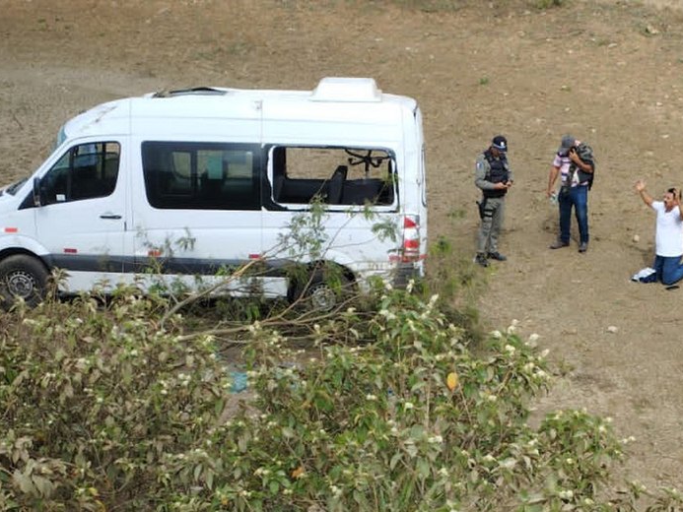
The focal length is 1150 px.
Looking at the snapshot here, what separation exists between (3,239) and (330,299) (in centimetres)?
339

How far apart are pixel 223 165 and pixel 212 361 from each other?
5.14m

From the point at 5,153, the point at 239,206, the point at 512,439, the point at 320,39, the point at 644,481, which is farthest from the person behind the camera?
the point at 320,39

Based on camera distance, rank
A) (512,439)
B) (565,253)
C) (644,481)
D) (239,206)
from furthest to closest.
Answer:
(565,253) → (239,206) → (644,481) → (512,439)

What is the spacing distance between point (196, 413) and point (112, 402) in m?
0.40

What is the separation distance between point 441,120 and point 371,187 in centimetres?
649

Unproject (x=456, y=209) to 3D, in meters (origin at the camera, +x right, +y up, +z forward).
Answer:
(1.42, 0.58, 14.23)

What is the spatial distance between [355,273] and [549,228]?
3.99m

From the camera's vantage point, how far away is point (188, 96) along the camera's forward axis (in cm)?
1085

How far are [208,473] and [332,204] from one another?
5972 mm

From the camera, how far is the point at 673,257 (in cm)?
1186

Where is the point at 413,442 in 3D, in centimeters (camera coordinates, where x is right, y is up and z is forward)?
(29, -76, 472)

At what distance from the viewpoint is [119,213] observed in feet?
35.0

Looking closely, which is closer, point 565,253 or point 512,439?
point 512,439

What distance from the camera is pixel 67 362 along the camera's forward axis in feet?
17.5

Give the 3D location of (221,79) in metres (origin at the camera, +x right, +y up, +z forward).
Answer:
(-1.95, 2.87, 18.71)

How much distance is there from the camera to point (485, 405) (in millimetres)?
5116

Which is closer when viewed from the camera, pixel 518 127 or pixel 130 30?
pixel 518 127

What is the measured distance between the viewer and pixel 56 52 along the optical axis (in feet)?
65.4

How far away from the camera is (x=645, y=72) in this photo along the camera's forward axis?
714 inches

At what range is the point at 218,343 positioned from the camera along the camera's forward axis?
805cm

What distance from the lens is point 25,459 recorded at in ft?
15.4

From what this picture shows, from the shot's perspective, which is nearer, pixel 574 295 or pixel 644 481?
pixel 644 481
